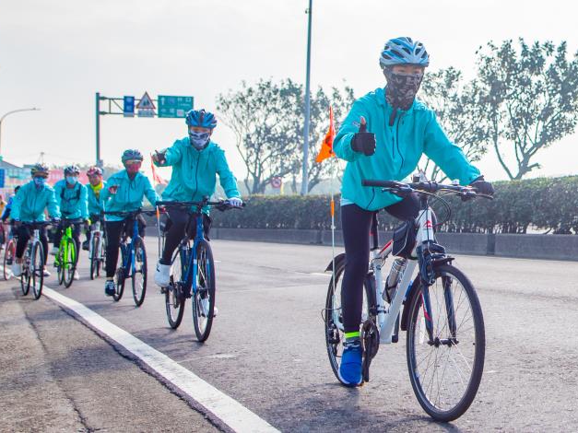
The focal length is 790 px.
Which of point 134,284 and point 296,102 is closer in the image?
point 134,284

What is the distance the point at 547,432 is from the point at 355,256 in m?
1.39

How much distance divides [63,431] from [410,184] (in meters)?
2.10

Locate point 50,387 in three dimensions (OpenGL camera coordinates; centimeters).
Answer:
(-148, -106, -490)

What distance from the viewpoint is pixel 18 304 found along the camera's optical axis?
968 centimetres

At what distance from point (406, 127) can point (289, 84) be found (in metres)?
51.6

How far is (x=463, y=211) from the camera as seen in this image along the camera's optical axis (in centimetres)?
2031

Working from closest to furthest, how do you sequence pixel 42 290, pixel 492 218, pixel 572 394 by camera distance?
pixel 572 394 → pixel 42 290 → pixel 492 218

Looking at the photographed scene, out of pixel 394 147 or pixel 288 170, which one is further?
pixel 288 170

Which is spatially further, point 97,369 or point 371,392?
point 97,369

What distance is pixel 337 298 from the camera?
194 inches

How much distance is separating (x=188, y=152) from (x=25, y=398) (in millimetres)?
3082

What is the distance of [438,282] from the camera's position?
12.6ft

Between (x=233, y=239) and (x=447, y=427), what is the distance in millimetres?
29391

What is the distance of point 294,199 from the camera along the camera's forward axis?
29765mm

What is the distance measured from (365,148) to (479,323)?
38.9 inches

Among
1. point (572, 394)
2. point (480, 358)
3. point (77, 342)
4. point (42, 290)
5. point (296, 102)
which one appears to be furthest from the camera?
point (296, 102)

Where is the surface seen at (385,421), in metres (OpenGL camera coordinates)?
(0.48, -1.01, -3.89)

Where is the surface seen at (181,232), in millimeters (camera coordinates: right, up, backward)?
(-993, -148, -7284)

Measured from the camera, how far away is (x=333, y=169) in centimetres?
5548

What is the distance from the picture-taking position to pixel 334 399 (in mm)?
4397

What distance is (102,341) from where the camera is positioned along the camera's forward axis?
661 cm

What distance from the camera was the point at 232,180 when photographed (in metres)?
7.27
